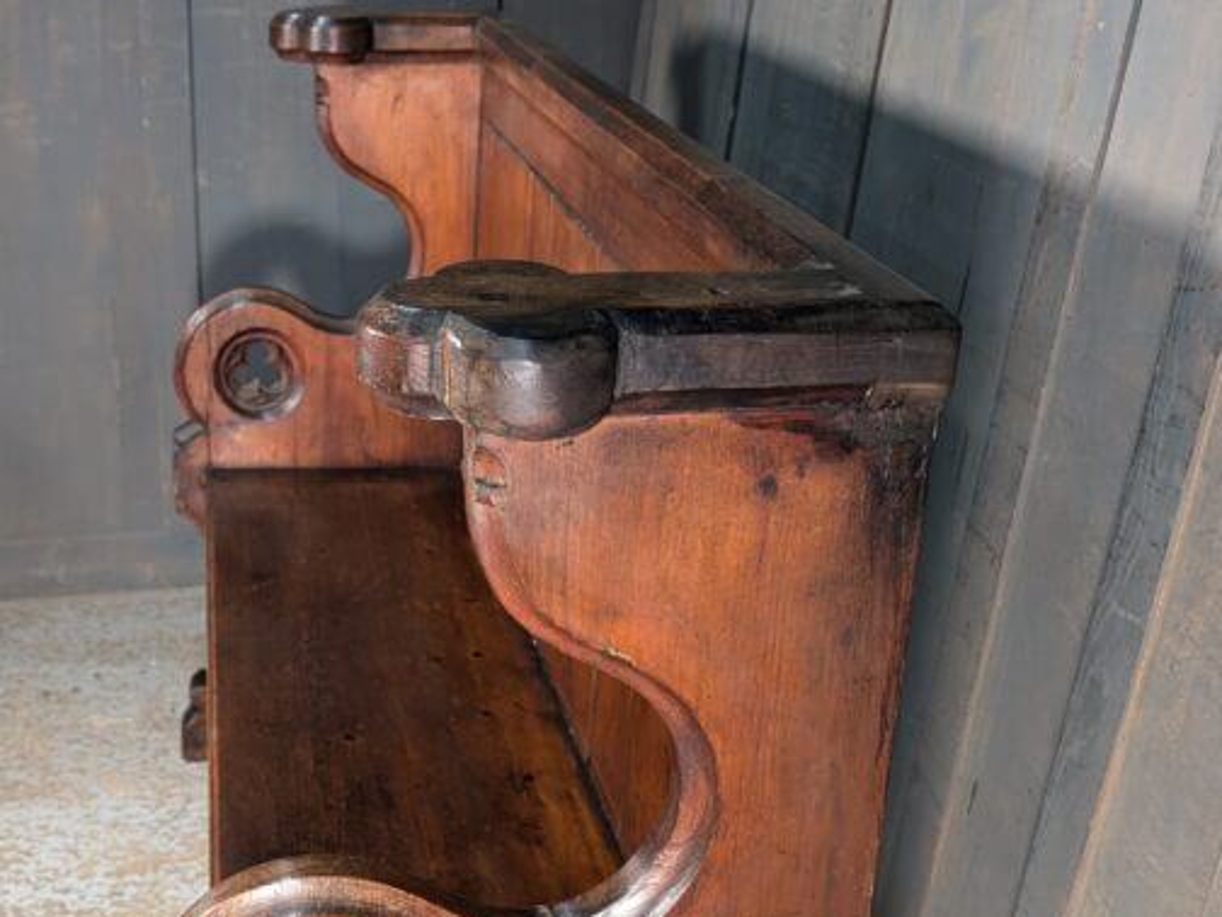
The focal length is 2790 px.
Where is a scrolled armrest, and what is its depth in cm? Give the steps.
Pixel: (636, 340)
Edges: (360, 345), (956, 335)
Size in pixels = √((956 - 360)² + (345 - 335)²) = 596 px
Actual size ≈ 30.1 cm
Depth = focal length × actual size / size in pixels = 2790 × 30.1 / 596 = 140.9 cm
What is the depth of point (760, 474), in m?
1.456
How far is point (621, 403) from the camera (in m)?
1.413
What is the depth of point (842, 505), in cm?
147.4
